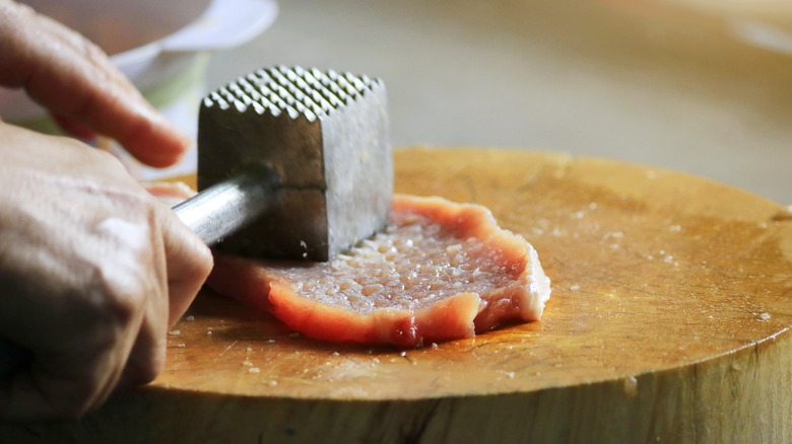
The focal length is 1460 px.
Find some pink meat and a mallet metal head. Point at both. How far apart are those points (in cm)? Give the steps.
Pink meat: pixel (403, 280), depth ≈ 45.1 cm
Mallet metal head: pixel (304, 157), depth ≈ 46.0 cm
Offset in the image plane ≈ 5.0 cm
Depth offset = 46.0 - 45.1 = 0.9 cm
Total distance = sqrt(offset in the image plane^2 + depth offset^2) = sqrt(5.0^2 + 0.9^2) = 5.1 cm
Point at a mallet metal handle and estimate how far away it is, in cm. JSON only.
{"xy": [229, 204], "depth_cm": 44.8}
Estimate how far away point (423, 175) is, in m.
0.573
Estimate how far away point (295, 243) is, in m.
0.469
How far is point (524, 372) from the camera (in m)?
0.399
